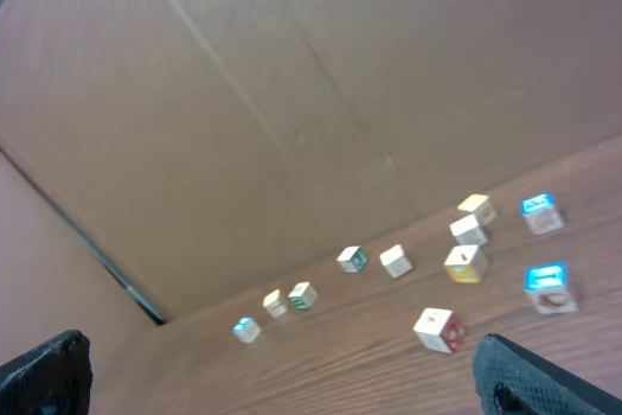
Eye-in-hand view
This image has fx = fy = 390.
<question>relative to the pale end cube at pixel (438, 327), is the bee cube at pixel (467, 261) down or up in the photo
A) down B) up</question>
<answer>B</answer>
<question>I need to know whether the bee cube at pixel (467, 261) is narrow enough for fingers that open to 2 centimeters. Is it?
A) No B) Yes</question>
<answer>A</answer>
